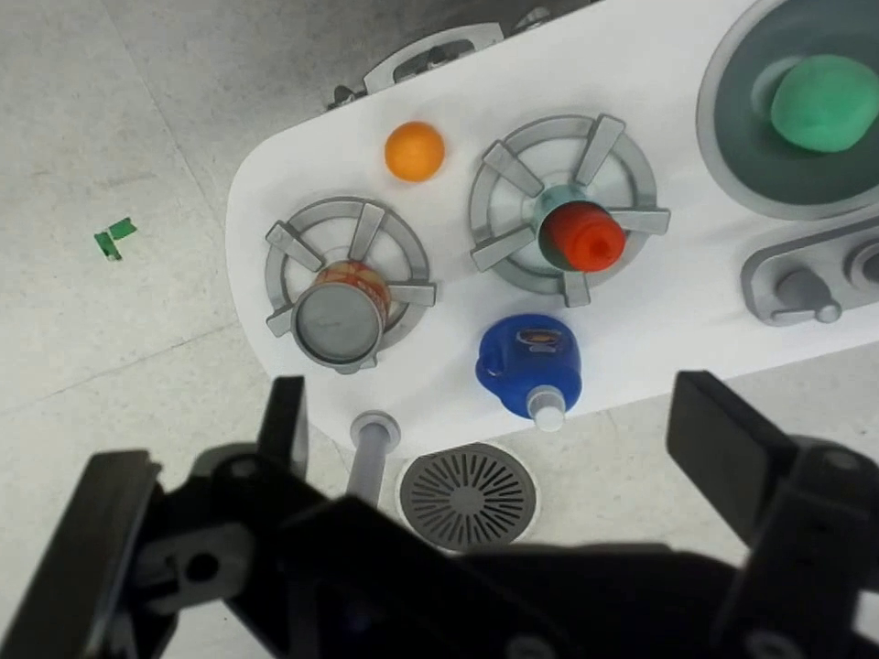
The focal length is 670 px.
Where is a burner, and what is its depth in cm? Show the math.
Position in the image: (532, 184)
Edge pixels: (493, 268), (631, 140)
Apparent size = √((631 − 493)² + (268 − 140)²) = 188 px
Real size ≈ 13.0 cm
Depth = focal length × real size / apparent size = 670 × 13.0 / 188 = 46.3 cm
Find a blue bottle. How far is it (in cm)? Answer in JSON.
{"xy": [528, 353], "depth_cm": 47.2}
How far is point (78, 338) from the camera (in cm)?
111.0
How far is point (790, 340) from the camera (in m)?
0.520
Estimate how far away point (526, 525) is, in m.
1.137
